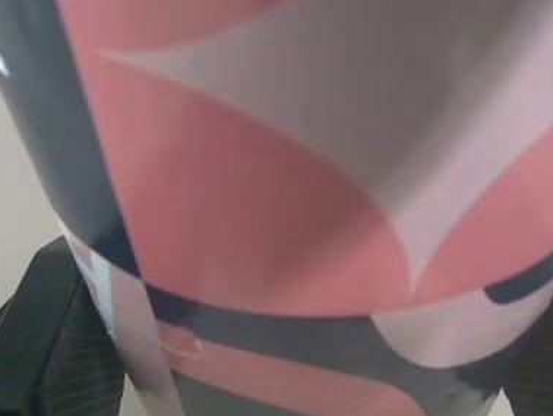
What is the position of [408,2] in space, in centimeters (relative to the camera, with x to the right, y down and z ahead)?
(0.9, -1.4, 3.9)

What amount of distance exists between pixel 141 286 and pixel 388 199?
2.4 centimetres

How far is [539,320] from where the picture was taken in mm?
70

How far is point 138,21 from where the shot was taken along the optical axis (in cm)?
4.1

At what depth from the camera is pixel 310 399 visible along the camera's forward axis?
0.195 feet

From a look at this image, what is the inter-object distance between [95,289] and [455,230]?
37mm

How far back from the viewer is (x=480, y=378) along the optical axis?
0.07 metres

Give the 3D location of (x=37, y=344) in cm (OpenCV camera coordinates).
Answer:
(-2.5, 1.4, 5.9)

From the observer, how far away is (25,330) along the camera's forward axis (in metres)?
0.06

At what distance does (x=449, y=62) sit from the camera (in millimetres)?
42

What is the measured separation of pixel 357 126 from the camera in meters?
0.04

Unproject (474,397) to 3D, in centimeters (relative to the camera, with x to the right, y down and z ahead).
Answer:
(2.4, 2.3, 6.9)

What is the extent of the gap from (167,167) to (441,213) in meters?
0.02

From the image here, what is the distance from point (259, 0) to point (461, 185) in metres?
0.02

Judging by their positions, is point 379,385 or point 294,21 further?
point 379,385

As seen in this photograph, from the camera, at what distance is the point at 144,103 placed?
0.148ft

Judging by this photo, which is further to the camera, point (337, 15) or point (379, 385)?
point (379, 385)

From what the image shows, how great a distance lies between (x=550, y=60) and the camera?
0.145 ft

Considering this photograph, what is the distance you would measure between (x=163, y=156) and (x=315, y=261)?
0.66 inches

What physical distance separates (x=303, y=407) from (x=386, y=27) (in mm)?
39
